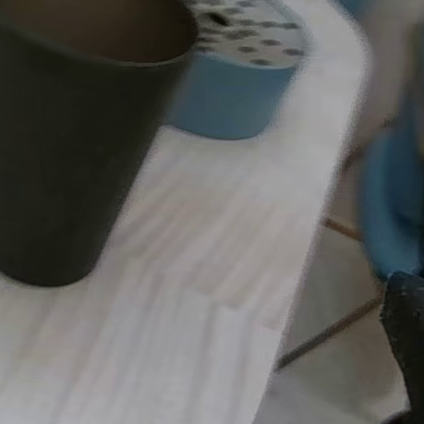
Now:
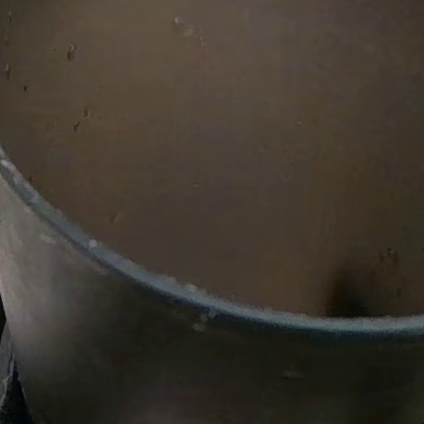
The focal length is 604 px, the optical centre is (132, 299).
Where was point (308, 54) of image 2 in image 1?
out of view
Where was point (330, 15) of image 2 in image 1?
out of view
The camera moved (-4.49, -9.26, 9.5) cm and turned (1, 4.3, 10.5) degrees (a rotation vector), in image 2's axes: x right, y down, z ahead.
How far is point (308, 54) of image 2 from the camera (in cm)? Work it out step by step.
In image 1: out of view, so can't triangulate
Depth by eye ≈ 12.7 cm
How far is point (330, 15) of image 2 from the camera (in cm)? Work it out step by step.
In image 1: out of view, so can't triangulate
Depth by eye ≈ 12.2 cm
